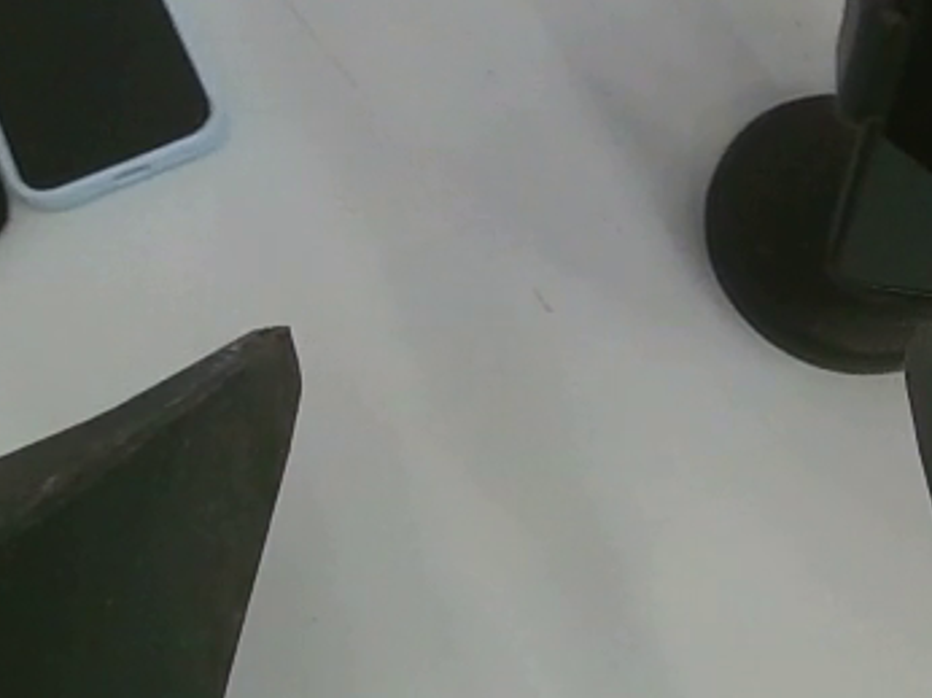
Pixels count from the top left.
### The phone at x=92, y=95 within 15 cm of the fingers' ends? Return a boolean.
false

